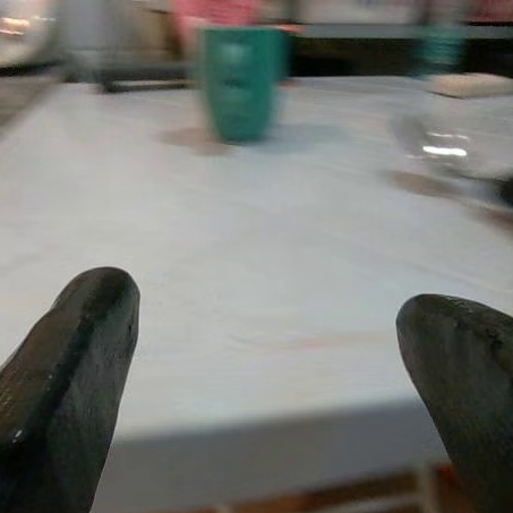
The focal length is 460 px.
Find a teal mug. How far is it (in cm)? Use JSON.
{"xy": [239, 57], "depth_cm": 36.4}
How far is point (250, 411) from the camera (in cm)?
15.0
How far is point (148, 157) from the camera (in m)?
0.386
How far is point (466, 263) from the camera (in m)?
0.238
